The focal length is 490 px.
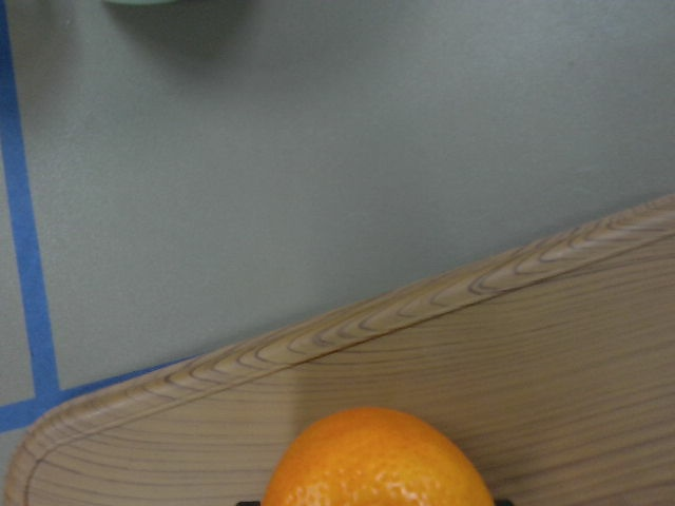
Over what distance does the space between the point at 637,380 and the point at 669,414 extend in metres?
0.015

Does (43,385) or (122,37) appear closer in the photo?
(43,385)

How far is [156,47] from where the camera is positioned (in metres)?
0.217

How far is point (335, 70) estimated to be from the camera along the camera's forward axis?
0.210 m

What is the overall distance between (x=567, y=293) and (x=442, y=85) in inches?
3.85

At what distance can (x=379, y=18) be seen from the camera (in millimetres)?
213

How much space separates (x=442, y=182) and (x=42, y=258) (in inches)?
6.56

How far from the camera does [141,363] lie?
0.192 metres

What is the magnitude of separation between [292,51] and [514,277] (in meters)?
0.133

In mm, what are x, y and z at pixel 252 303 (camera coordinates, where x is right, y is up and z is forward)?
(-34, -19, 193)

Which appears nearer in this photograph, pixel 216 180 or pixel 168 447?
pixel 168 447

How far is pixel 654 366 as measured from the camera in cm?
17.2

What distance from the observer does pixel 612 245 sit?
181 millimetres

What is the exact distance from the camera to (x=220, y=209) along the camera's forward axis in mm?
201

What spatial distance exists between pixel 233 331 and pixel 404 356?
67 mm

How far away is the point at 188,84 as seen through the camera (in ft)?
0.698

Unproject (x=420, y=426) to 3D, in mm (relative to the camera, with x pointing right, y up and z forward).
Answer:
(25, -52, 149)

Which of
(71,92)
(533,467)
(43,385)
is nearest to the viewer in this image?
(533,467)

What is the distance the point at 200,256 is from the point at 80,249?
5.1 centimetres

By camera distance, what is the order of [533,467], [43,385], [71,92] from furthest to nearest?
[71,92] → [43,385] → [533,467]

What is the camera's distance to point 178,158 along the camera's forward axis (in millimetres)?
207

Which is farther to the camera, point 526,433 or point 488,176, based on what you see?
point 488,176

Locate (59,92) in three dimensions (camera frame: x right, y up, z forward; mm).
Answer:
(-123, 72, 216)
